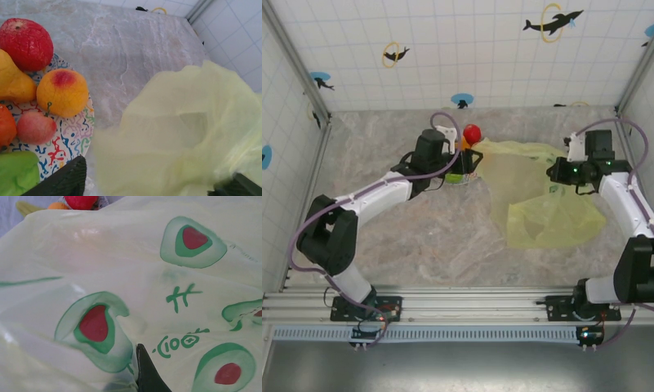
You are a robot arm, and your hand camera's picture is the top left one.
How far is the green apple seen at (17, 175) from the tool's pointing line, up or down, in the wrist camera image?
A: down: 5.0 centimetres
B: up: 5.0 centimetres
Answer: A: down: 5.0 centimetres
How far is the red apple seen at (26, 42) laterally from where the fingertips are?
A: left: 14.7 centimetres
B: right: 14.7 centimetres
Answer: A: left: 14.7 centimetres
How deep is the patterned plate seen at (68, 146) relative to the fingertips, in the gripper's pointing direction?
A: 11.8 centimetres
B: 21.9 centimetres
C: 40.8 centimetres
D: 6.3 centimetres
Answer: A: 11.8 centimetres
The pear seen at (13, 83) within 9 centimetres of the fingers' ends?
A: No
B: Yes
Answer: A: No
